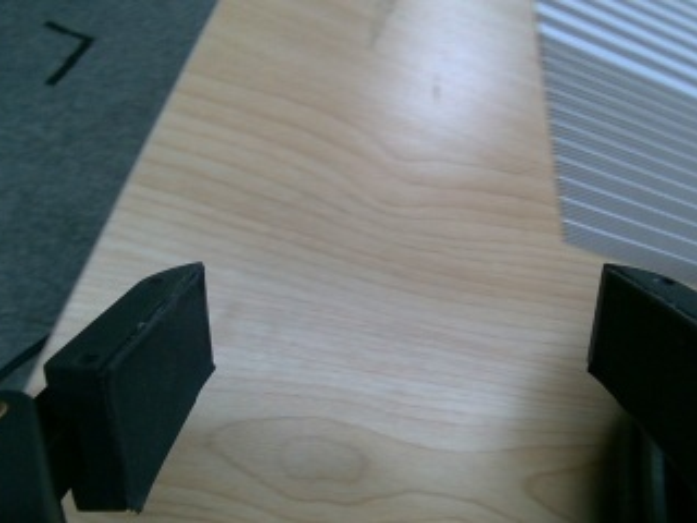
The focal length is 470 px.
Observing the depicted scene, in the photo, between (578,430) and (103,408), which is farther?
(578,430)

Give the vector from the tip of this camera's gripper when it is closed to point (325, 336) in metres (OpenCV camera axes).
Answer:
(-0.019, 0.016, 0.038)

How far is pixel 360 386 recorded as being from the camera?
147 mm

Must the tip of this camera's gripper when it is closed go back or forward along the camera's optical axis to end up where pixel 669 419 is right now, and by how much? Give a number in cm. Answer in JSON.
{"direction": "back", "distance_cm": 3.8}

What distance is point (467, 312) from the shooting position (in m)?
0.171

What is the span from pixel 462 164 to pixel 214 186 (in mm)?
106

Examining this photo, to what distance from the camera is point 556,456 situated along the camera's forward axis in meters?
0.154

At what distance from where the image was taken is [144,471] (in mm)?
71

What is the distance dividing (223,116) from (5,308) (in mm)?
712

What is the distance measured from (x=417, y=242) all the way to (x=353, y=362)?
54mm

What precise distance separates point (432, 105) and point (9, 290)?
0.754 metres

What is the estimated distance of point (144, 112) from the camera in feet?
3.057

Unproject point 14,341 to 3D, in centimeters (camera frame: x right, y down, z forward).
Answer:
(-48.5, 11.5, 69.2)

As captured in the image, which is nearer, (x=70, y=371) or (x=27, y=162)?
(x=70, y=371)

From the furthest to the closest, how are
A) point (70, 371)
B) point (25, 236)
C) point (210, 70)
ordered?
point (25, 236)
point (210, 70)
point (70, 371)

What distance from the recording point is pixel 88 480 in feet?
0.216

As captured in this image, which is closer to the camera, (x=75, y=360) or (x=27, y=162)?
(x=75, y=360)

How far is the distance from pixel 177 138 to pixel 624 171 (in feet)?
0.703

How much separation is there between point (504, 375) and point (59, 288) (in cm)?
76.8

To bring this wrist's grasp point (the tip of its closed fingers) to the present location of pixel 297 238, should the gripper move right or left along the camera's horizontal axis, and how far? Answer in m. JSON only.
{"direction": "left", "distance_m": 0.030}

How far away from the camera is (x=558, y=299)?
186 millimetres

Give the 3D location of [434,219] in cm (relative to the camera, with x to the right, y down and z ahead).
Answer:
(3.4, -1.7, 18.7)

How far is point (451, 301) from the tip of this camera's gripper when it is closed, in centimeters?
6.3

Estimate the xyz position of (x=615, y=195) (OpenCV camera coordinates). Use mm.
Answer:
(131, -33, 227)

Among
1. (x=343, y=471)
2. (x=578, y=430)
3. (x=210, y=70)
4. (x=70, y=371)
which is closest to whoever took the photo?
(x=70, y=371)

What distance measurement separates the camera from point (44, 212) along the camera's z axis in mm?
789

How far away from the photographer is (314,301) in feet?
0.510
